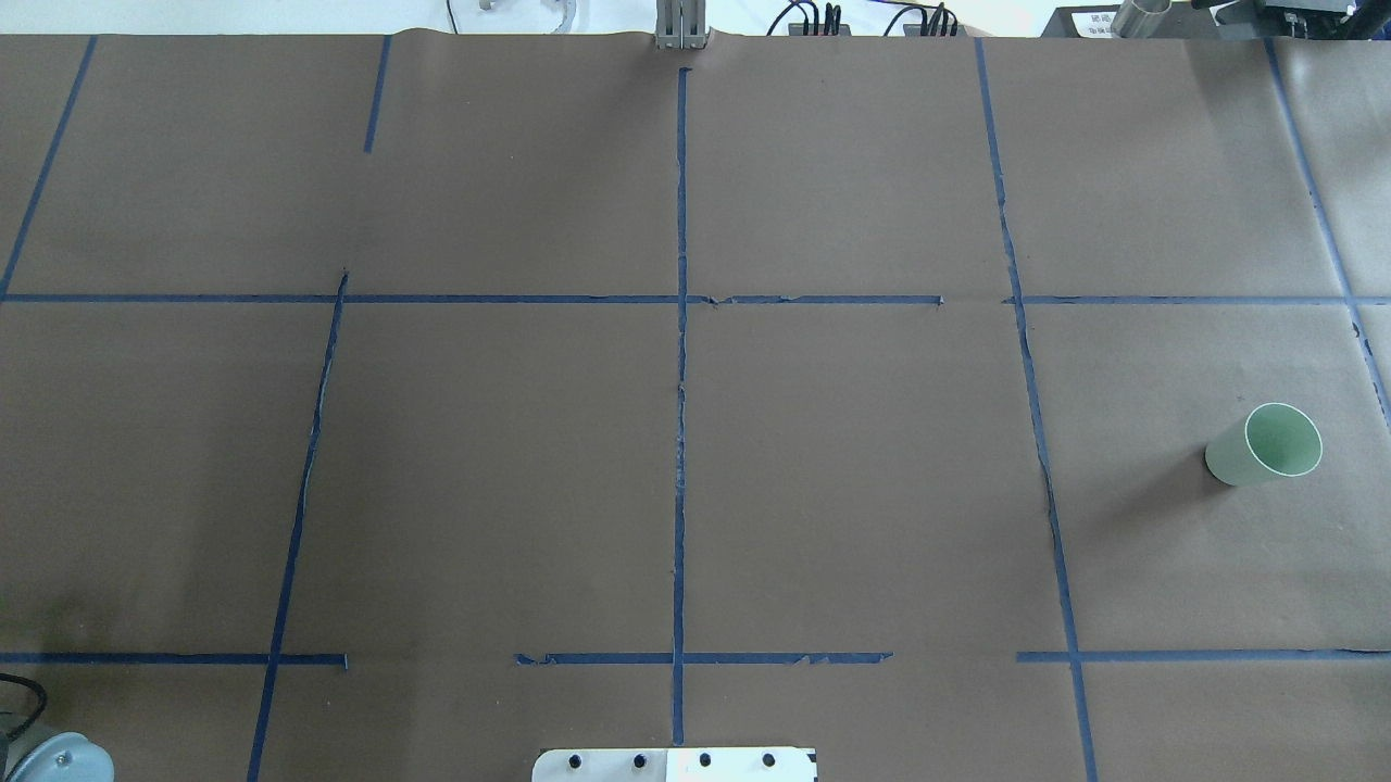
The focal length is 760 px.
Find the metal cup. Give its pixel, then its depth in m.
(1136, 19), 1.076 m
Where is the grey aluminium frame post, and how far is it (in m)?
(679, 24), 0.994 m
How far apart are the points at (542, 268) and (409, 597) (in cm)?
39.7
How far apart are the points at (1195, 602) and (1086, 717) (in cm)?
17.2
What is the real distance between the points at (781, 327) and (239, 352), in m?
0.62
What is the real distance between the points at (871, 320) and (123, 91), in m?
1.01
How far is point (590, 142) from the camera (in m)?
0.97
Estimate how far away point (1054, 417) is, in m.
0.85
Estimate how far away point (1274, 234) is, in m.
0.94
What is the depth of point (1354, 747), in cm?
73.3
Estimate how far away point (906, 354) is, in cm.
87.4
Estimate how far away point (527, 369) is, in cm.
86.2
